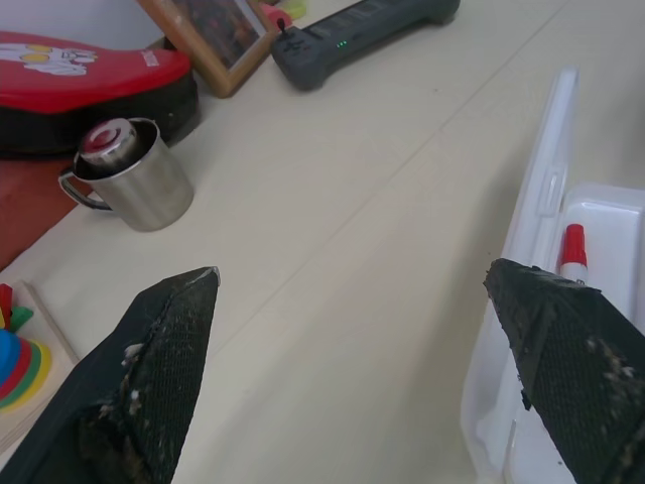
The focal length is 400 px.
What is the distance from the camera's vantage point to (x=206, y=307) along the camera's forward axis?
0.094 m

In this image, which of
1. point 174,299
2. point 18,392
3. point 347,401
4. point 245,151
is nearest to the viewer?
point 174,299

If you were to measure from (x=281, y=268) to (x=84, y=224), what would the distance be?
0.233 metres

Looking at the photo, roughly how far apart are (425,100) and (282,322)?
261 mm

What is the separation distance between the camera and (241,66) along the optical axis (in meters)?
0.502

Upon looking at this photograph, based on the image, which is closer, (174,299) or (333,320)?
(174,299)

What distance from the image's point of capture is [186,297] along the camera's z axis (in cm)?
8.2

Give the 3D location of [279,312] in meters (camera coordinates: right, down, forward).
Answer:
(-0.030, 0.050, 0.286)

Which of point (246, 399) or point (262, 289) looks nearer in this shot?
point (246, 399)

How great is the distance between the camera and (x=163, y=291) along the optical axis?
79 millimetres

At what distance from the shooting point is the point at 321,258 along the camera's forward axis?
12.05 inches

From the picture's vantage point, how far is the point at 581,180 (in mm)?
287

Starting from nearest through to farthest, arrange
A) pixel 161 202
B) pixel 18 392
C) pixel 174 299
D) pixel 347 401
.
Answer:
pixel 174 299
pixel 347 401
pixel 18 392
pixel 161 202

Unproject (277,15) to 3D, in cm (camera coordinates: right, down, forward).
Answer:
(-6.4, -32.7, 57.1)

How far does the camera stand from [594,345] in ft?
0.211

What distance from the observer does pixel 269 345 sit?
10.73 inches

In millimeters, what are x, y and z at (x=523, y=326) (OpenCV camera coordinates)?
(43, 18, 84)

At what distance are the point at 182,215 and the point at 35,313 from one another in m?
0.144

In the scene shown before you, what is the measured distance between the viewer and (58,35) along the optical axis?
0.479 meters

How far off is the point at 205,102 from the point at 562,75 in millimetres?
420

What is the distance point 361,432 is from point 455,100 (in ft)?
1.013

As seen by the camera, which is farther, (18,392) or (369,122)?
(369,122)

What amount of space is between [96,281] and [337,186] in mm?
229
